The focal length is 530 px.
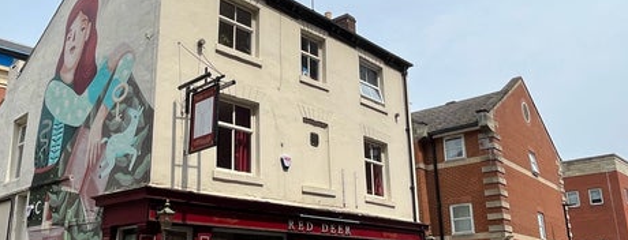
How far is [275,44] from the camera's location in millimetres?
14486

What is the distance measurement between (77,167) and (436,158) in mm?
17601

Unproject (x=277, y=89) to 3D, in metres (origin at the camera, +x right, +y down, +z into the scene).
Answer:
(-0.96, -0.80, 14.03)

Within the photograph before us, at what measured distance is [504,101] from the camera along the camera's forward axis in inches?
1044

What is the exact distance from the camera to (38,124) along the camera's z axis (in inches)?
596

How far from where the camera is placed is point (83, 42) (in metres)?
14.3

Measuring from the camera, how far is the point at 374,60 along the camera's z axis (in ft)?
60.7

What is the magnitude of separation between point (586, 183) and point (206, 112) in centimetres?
4391

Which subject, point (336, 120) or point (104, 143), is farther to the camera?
point (336, 120)

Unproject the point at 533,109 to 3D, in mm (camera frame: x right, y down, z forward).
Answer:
(12355, -564, 30496)

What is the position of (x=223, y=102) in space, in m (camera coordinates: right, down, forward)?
(-2.19, -0.41, 12.83)

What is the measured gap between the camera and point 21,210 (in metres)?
14.5

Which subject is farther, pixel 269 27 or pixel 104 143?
pixel 269 27

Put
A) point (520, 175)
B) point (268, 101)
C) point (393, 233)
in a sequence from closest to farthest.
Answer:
point (268, 101) < point (393, 233) < point (520, 175)

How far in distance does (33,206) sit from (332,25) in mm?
9934

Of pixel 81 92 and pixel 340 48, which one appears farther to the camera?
pixel 340 48

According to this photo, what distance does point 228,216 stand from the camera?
11.5 meters

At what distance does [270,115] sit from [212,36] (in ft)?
7.97

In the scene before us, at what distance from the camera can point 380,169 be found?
1726cm

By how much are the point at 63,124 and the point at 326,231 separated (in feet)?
24.6

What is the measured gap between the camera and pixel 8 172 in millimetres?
15901

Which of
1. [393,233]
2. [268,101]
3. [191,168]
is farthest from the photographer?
[393,233]

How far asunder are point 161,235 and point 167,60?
3784mm
